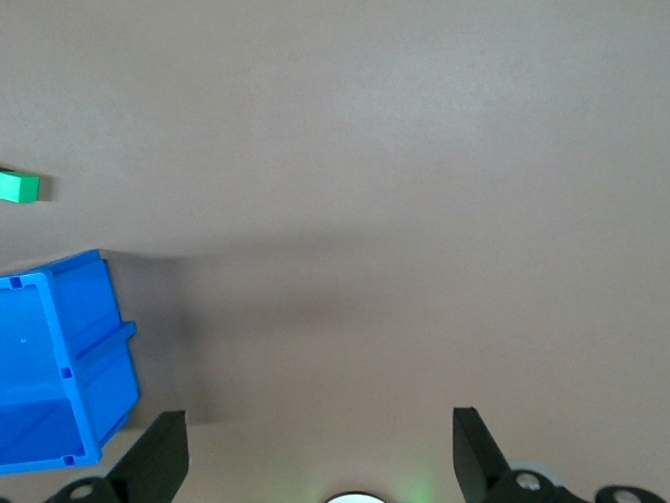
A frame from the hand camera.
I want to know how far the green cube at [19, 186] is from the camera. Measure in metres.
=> ~0.614 metres
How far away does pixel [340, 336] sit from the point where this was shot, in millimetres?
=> ~666 millimetres
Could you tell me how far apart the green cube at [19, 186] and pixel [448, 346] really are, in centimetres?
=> ~63.1 centimetres
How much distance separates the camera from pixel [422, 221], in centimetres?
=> ~62.0 centimetres
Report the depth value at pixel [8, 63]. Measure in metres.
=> ~0.618 metres
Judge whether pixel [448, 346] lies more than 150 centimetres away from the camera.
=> Nope
